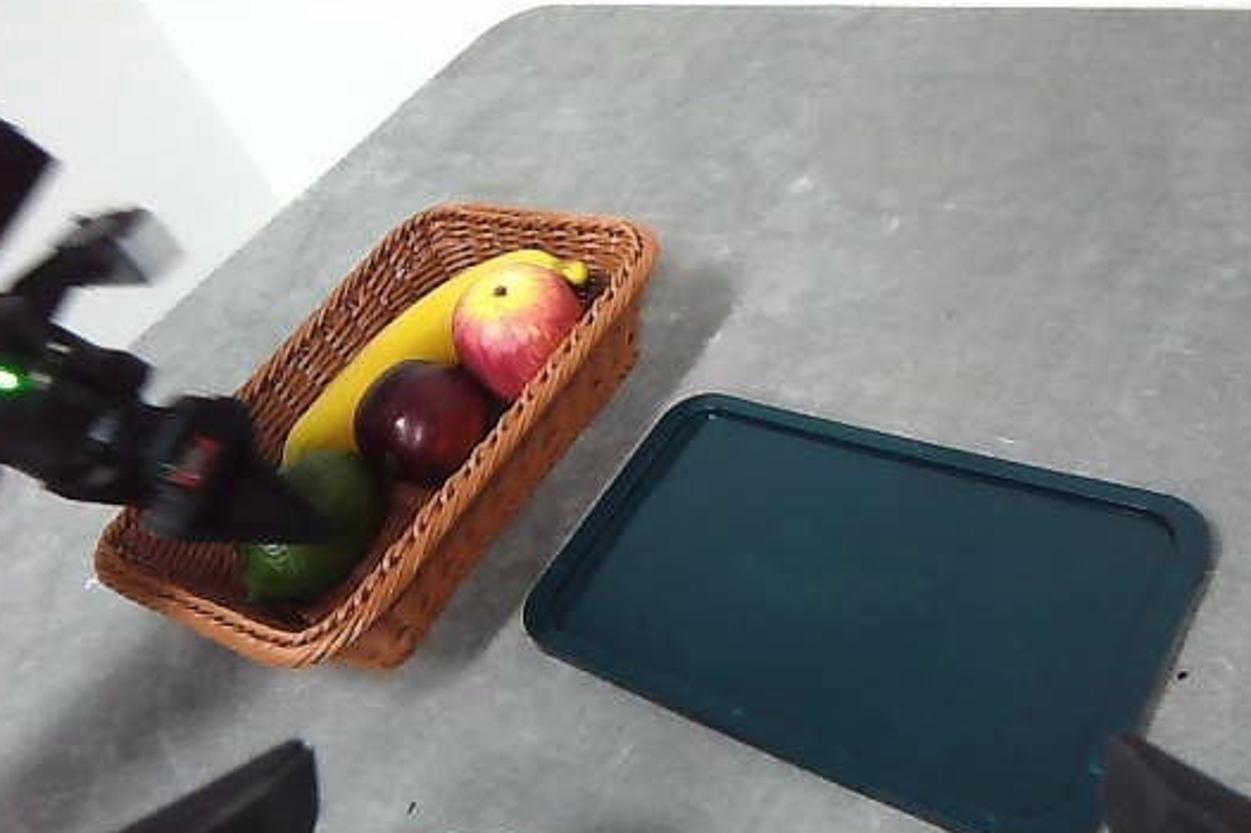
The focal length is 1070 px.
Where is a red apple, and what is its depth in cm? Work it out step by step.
Position in the image: (524, 308)
Edge pixels: (468, 371), (552, 270)
Span in the image = √((552 − 468)² + (371 − 270)²) = 131 px
True span ≈ 6.7 cm
Distance from the camera = focal length × true span / span in the image = 1070 × 6.7 / 131 = 54.7 cm
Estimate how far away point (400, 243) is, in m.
0.645
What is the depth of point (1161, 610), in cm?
40.7
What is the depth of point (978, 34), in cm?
72.7
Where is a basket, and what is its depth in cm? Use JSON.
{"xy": [369, 622], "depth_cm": 45.2}
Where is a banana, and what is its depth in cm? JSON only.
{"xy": [422, 332], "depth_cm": 58.5}
